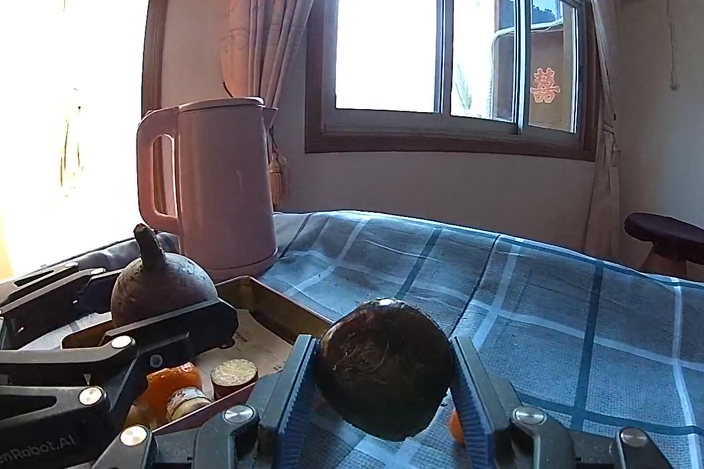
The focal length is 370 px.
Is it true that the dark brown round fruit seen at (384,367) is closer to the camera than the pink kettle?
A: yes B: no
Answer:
A
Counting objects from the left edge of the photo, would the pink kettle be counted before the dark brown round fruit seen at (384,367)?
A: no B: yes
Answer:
B
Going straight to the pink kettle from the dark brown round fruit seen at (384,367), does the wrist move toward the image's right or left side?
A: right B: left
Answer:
B
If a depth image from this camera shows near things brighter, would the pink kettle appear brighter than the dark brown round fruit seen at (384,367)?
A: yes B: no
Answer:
B
